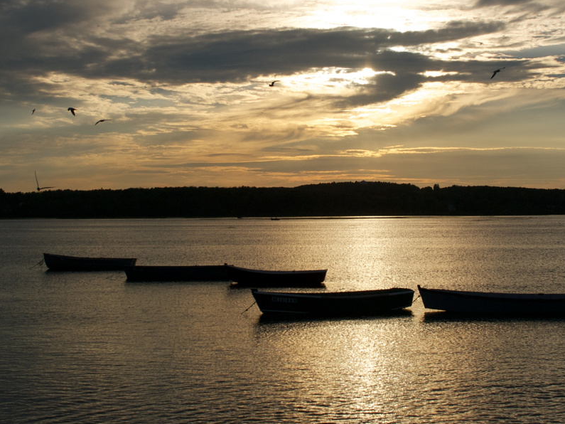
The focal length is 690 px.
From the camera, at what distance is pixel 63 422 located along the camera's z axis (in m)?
17.5

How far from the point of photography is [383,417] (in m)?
17.5

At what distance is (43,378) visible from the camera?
22248 mm

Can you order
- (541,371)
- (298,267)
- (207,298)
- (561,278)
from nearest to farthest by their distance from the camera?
(541,371) < (207,298) < (561,278) < (298,267)

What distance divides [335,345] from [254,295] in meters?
7.64

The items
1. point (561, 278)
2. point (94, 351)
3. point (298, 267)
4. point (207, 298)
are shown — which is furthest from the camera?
point (298, 267)

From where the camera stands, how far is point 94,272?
6427 centimetres

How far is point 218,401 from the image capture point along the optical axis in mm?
19243

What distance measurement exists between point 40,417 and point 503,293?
2425cm

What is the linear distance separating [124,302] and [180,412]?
82.0ft

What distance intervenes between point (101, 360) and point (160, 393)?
18.2 feet

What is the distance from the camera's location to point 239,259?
3185 inches

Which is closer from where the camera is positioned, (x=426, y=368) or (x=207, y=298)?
(x=426, y=368)

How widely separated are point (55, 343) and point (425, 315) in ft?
57.7

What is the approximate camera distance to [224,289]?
4926 cm

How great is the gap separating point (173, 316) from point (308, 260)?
4400 centimetres

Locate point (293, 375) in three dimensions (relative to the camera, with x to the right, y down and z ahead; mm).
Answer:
(415, 5137, 22419)

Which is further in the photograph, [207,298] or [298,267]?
[298,267]

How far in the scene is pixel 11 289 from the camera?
4989 cm

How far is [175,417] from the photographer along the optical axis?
17.8 meters

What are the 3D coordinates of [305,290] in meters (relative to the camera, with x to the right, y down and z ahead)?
(1.76, 5.69, 51.14)

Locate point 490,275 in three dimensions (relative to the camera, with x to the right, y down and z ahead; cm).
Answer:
(1684, 517, 5526)

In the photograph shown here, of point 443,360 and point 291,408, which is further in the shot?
point 443,360
